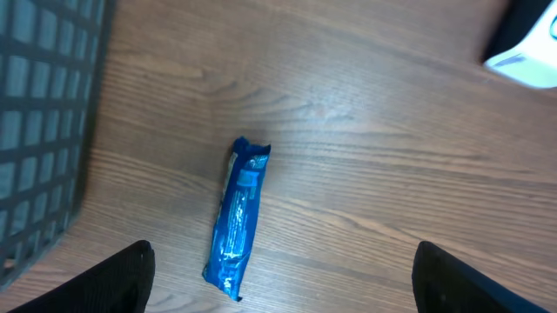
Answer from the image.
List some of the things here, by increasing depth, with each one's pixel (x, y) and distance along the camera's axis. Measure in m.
1. gray plastic basket: [52, 52]; 0.213 m
2. blue wrapped candy bar: [234, 229]; 0.316 m

